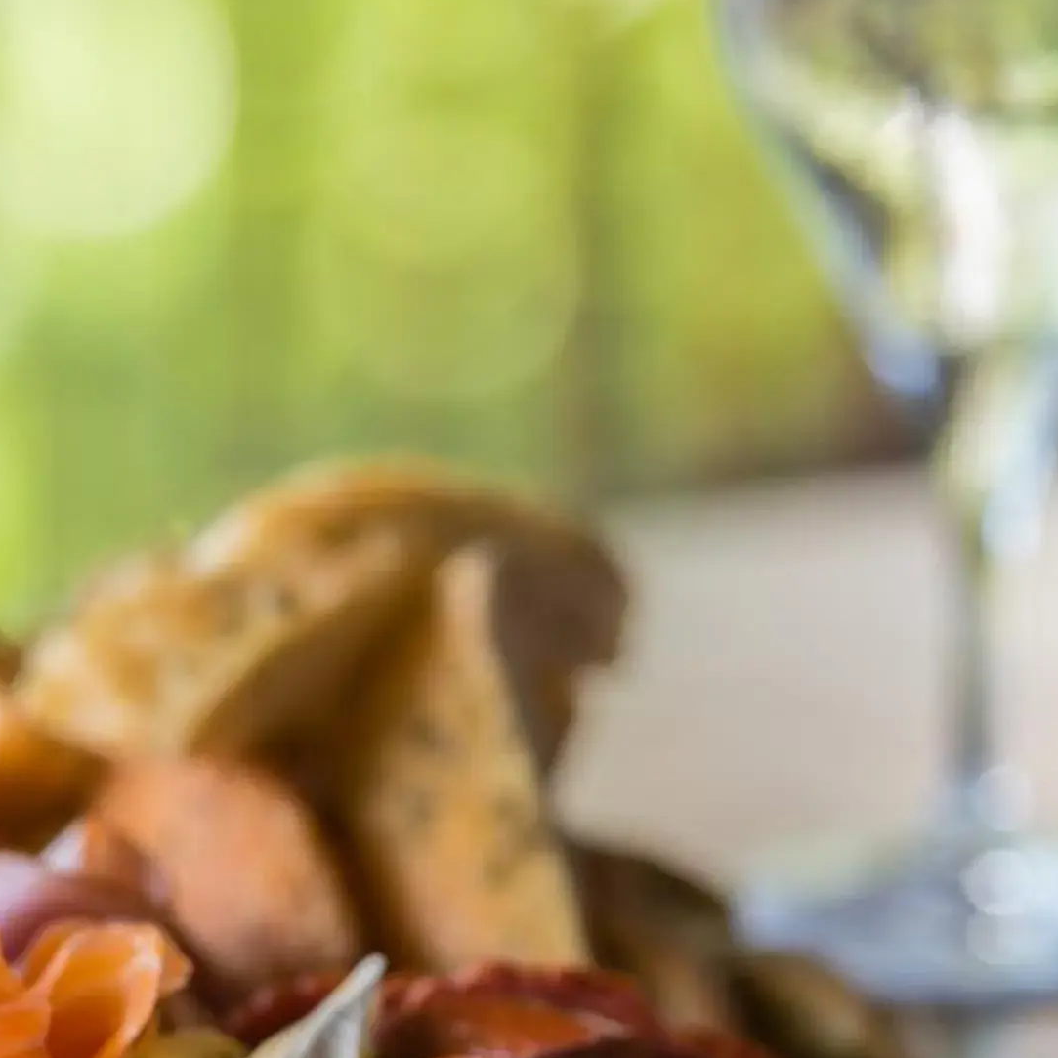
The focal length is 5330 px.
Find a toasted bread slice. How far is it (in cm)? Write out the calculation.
Pixel: (302, 612)
Endpoints: (21, 682), (601, 547)
Apparent size = √((601 − 21)² + (682 − 547)²) = 596 px
Actual size ≈ 10.2 cm
Depth = focal length × actual size / apparent size = 5330 × 10.2 / 596 = 91.2 cm
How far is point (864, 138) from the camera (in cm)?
103.6
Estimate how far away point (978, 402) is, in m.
1.078
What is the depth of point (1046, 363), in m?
1.069
